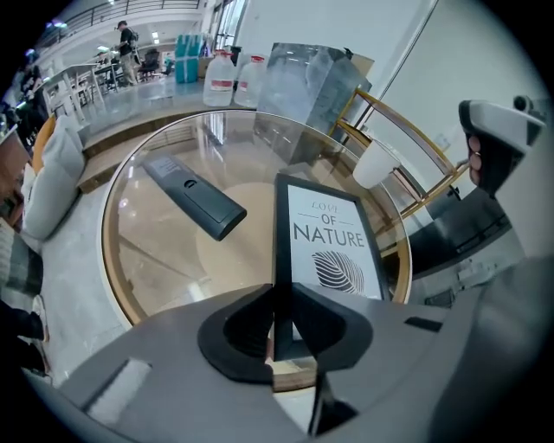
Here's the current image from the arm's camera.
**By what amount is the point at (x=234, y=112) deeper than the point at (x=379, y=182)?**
6.5cm

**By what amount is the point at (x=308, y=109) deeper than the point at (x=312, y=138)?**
14.0cm

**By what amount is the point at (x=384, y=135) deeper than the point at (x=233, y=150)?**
45.8cm

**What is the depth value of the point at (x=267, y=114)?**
36.2cm

